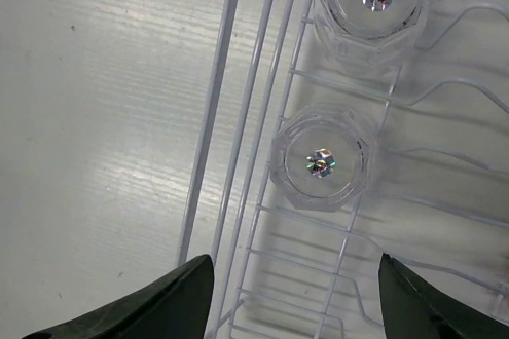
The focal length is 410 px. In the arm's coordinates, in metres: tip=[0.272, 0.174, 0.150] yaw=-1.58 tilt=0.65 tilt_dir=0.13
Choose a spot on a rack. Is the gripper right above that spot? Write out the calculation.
Rack: pixel (339, 243)
Spot straight below the gripper: (324, 196)
Offset right in the image ~ 0.011 m
Offset up in the image ~ -0.035 m
Image right, in the arm's axes = (cos(yaw), sin(yaw)) = (cos(-1.58), sin(-1.58)) = (-0.009, -1.000)
Image up, in the arm's axes = (-sin(yaw), cos(yaw)) = (1.000, -0.009)
Move = offset right * image right + offset up * image up = 0.011 * (-0.009, -1.000) + (-0.035) * (1.000, -0.009) = (-0.035, -0.011) m
Goal = tip + move = (0.272, 0.174) + (-0.035, -0.011) = (0.237, 0.163) m
Distance to move = sqrt((-0.035)**2 + (-0.011)**2) = 0.037 m
Lined up (within 0.02 m)? 0.037 >= 0.02, so no
